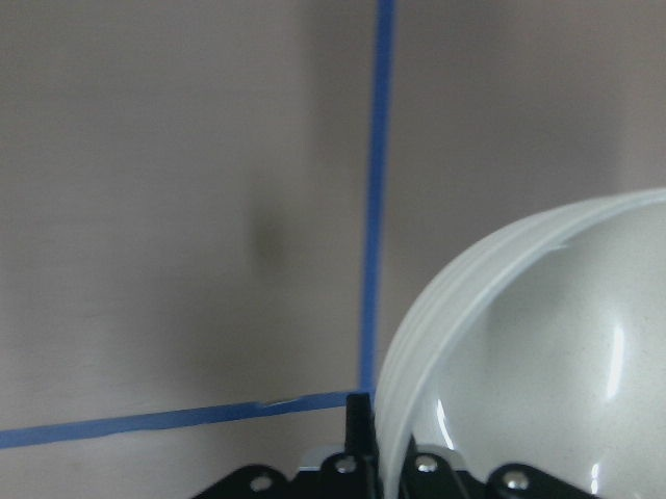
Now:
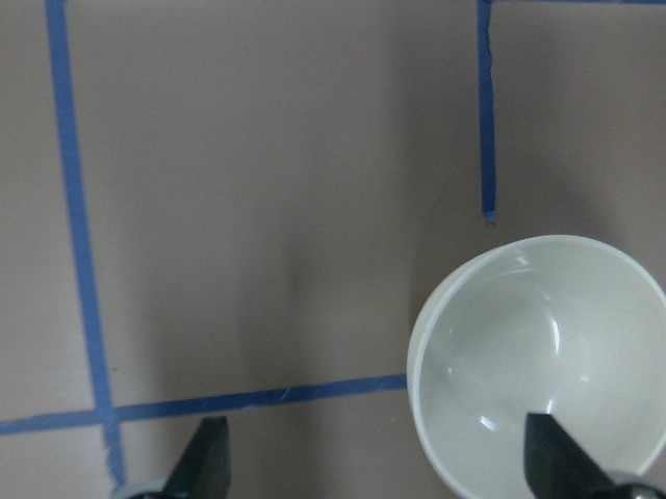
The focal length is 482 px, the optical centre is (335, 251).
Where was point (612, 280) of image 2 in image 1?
out of view
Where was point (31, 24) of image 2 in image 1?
out of view
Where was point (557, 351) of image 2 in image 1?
out of view
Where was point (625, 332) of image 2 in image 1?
out of view
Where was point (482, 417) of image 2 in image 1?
out of view
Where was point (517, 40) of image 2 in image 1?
out of view
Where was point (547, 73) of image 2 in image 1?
out of view
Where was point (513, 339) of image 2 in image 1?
out of view
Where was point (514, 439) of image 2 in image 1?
out of view
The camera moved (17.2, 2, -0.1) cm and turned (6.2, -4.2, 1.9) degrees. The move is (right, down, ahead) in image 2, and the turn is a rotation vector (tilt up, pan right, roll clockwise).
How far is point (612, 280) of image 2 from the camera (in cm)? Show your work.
Match in image 1: out of view, so can't triangulate
Depth: about 26.1 cm
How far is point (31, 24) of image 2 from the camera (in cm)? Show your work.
Match in image 1: out of view, so can't triangulate
Depth: about 25.6 cm
